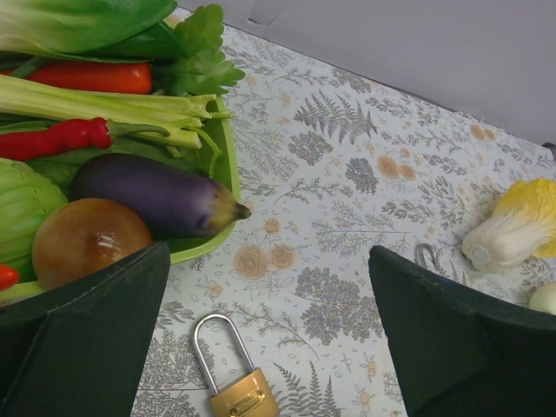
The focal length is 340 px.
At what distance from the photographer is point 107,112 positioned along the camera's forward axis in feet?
0.961

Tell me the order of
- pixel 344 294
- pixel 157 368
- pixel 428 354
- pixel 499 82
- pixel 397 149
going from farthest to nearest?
1. pixel 499 82
2. pixel 397 149
3. pixel 344 294
4. pixel 157 368
5. pixel 428 354

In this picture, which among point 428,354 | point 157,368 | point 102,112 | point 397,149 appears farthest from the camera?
point 397,149

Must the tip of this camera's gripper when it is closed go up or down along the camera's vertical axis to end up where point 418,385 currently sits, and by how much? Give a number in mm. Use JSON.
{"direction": "down", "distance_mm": 34}

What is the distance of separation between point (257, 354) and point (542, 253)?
48.0cm

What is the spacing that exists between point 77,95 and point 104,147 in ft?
0.175

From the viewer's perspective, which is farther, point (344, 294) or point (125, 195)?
point (344, 294)

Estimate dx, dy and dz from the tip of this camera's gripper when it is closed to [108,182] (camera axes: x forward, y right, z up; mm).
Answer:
(113, -125, 41)

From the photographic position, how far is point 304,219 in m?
0.439

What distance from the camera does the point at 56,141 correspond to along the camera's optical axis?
26.9 centimetres

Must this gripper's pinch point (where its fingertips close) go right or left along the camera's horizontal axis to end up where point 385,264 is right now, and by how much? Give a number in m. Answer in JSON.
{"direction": "right", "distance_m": 0.044}

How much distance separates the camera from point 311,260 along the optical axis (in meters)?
0.420

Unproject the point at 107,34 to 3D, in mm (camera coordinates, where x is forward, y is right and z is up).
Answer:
(276, -135, 145)

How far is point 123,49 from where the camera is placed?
302mm

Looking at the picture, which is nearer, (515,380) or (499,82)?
(515,380)

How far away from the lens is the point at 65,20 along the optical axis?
10.37 inches

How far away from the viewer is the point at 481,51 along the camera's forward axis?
0.579 m

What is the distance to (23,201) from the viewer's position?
230mm

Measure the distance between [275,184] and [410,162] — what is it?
0.858 ft

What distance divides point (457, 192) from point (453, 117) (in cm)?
18.3

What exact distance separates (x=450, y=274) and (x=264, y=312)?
30.5 centimetres

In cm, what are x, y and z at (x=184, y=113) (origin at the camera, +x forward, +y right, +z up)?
(33.0, -8.4, 9.5)

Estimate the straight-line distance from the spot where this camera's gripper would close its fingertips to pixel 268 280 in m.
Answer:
0.246

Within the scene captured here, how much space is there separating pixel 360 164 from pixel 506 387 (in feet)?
1.557

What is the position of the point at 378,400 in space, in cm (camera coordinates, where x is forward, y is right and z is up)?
(38.5, 12.2, -21.5)

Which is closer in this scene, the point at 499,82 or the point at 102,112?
the point at 102,112

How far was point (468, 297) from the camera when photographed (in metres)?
0.088
